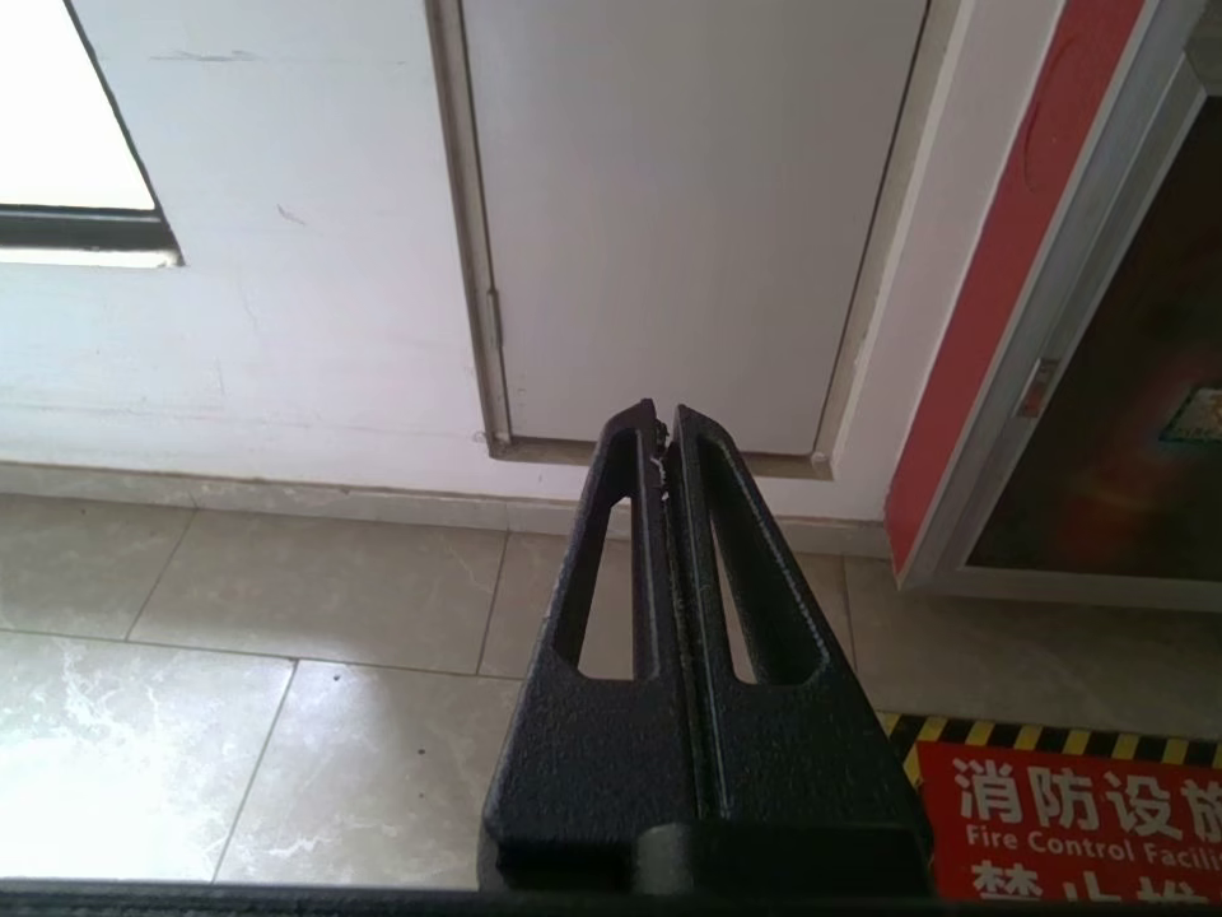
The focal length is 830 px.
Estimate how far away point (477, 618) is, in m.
1.38
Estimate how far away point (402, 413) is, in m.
1.33
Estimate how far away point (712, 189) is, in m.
1.04
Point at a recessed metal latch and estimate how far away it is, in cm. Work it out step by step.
Position in the image: (1043, 371)
Opposite edges: (1025, 417), (1050, 358)
Apparent span = √((1050 − 1025)² + (417 − 358)²) = 64 px
Real span ≈ 7.5 cm
Distance = focal length × real span ÷ apparent span = 830 × 7.5 ÷ 64 = 97.3 cm
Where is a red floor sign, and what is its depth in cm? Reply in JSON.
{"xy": [1060, 825], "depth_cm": 113.4}
